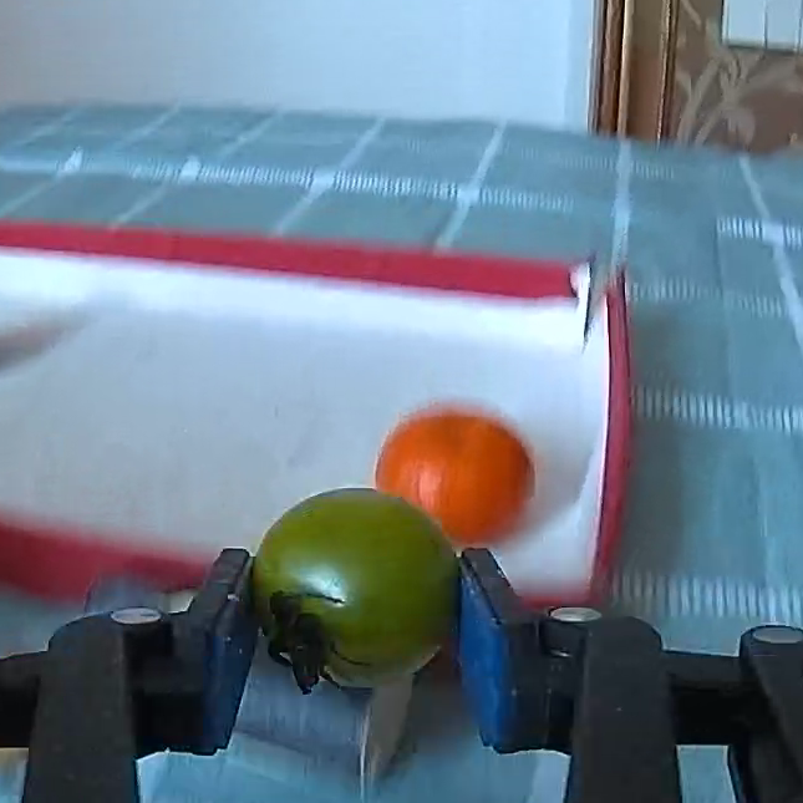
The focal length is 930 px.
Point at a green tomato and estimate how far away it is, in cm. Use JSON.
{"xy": [351, 574], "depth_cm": 12.3}
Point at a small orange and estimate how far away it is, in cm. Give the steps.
Pixel: (462, 467)
Edge pixels: (396, 425), (523, 510)
Apparent size = sqrt((523 - 396)^2 + (510 - 425)^2) = 153 px
Real size: about 4.2 cm
Depth = focal length * real size / apparent size = 930 * 4.2 / 153 = 25.5 cm
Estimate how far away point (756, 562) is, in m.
0.25
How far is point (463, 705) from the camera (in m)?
0.21
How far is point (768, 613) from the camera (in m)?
0.23
